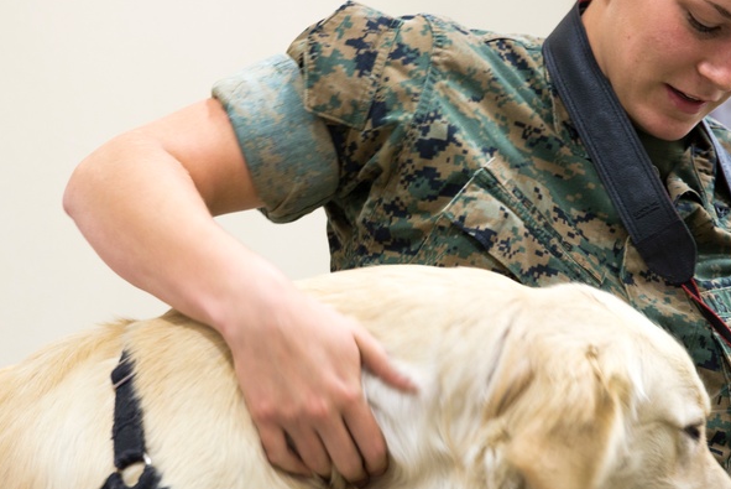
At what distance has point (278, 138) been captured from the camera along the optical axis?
3.70 feet

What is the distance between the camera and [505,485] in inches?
37.9

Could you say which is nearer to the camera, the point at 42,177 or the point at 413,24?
the point at 413,24

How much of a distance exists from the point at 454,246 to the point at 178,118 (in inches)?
13.5

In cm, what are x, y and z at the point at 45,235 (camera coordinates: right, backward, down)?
(-58, -183, -2)

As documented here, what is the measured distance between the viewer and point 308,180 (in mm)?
1148

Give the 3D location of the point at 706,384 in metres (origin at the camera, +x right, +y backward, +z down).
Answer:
(0.39, -1.19, 0.16)

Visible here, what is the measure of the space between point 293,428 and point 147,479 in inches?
5.4

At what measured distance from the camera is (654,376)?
1007mm

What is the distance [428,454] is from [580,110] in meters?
0.48

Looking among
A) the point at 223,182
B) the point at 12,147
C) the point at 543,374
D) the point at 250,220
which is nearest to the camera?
the point at 543,374

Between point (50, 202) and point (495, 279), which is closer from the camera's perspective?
point (495, 279)

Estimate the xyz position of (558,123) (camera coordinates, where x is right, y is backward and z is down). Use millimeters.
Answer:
(232, -1235, -146)

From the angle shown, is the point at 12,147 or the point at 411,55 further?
the point at 12,147

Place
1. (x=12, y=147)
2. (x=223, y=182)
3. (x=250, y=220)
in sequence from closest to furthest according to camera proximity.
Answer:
(x=223, y=182)
(x=12, y=147)
(x=250, y=220)

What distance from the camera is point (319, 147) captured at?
1.14 m

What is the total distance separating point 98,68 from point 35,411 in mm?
1045

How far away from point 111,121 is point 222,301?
3.54ft

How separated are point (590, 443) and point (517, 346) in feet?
0.36

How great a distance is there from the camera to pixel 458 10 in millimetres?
2565

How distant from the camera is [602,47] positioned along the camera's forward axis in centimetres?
127

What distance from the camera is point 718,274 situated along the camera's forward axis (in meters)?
1.26

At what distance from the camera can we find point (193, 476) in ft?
2.96
